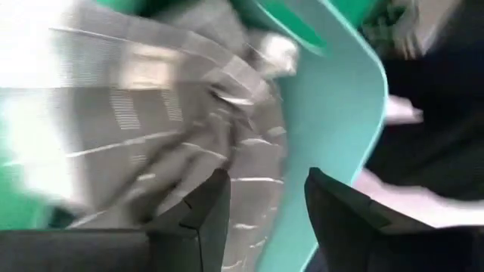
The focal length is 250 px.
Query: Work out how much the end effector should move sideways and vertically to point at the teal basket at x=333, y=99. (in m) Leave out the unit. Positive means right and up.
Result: [0.063, 0.016]
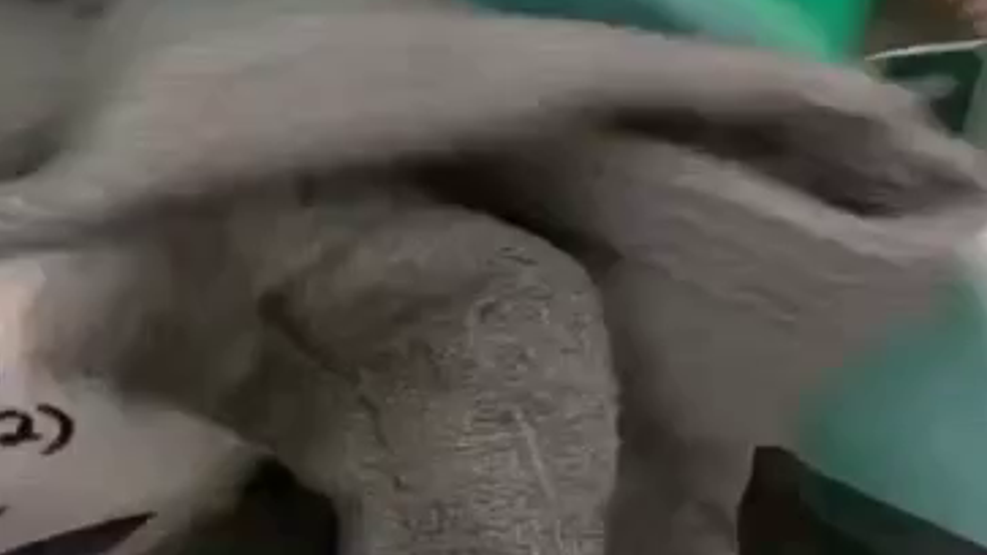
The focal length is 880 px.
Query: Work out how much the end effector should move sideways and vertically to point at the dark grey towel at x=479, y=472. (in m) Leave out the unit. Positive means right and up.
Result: [-0.008, 0.013]
